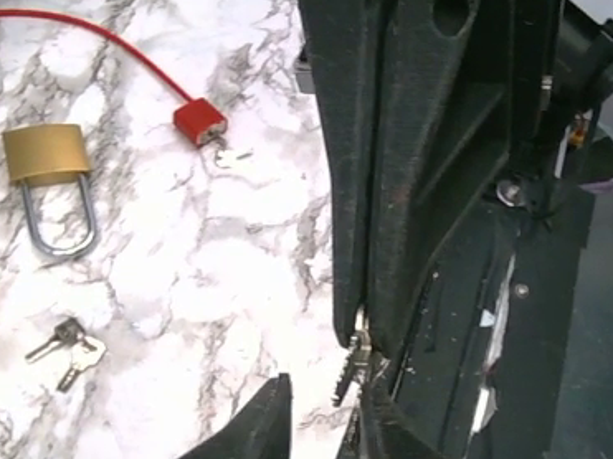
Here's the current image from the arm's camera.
- To slide the brass padlock away from the centre of the photo, which side of it should I push, right or left?
- right
- Where would you grab the brass padlock, its right or left side, to pull it in toward the middle of the image?
- right
- Which has less clearance from the photo's bottom edge, the brass padlock or the key seen at [90, 350]?
- the key
- To shove the key seen at [90, 350] toward the middle of the image, which side of it do you press on, left or right?
- left
